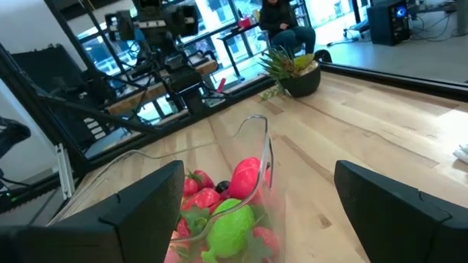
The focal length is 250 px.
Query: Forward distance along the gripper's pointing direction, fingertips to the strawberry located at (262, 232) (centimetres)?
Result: It's 9.3cm.
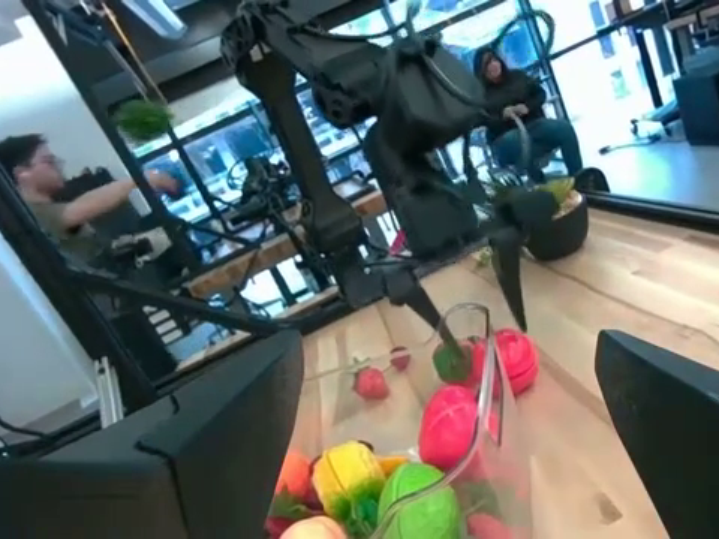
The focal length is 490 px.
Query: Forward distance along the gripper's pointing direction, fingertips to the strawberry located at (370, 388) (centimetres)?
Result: It's 32.3cm.
